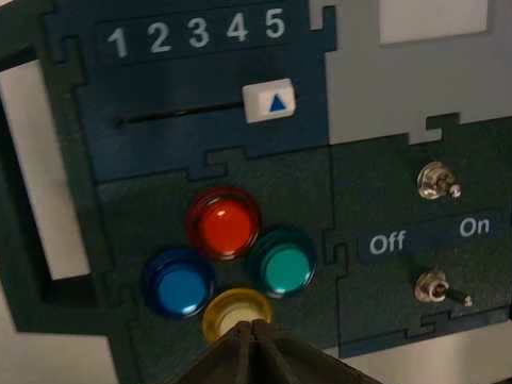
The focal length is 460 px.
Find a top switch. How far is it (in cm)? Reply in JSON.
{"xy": [268, 98], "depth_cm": 17.1}
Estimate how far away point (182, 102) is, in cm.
18.0
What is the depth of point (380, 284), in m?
0.225
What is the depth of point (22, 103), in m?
0.239
